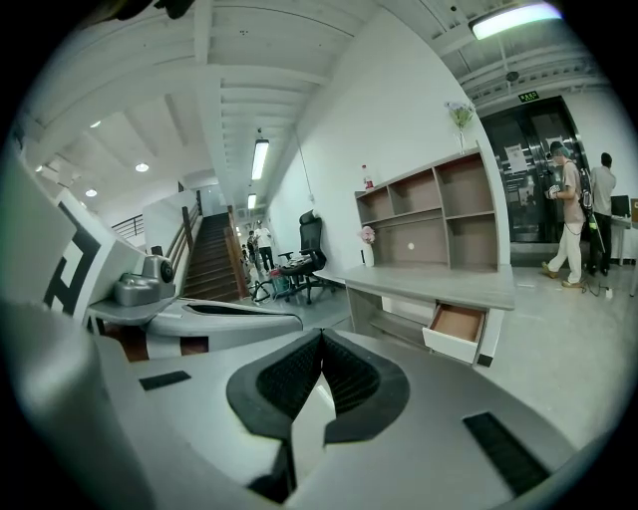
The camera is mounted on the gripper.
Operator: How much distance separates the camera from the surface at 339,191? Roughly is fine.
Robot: Around 1526 mm.
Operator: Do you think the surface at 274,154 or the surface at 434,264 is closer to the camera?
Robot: The surface at 434,264.
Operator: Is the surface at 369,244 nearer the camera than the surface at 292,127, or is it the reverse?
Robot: The surface at 369,244.
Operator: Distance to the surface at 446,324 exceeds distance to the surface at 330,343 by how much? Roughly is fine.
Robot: Around 383 mm.
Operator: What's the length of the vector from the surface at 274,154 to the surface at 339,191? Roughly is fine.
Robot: Around 2130 mm.
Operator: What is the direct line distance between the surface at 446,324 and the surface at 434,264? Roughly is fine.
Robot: Around 433 mm.
